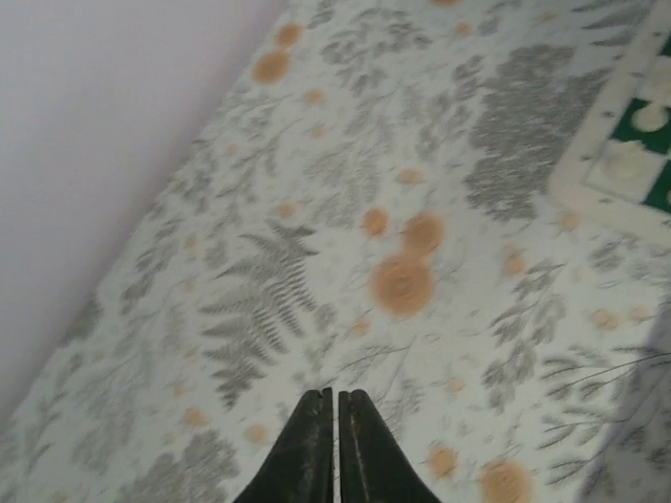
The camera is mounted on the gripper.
Operator: How far is the point at (152, 53) located from the point at (449, 42)?
Options: 423 millimeters | 255 millimeters
Robot: 255 millimeters
Operator: Depth to the point at (144, 262), please.
Options: 422 millimeters | 613 millimeters
Robot: 422 millimeters
Operator: For this image, determine the depth of the point at (600, 396).
Options: 270 millimeters | 159 millimeters
Robot: 270 millimeters
Operator: Is the point at (215, 231) less than 200 millimeters out from the lens?
Options: Yes | No
Robot: No
Operator: Distance of the point at (215, 231) relative to the point at (600, 396)?
Options: 160 millimeters | 623 millimeters | 316 millimeters | 1230 millimeters
Robot: 316 millimeters
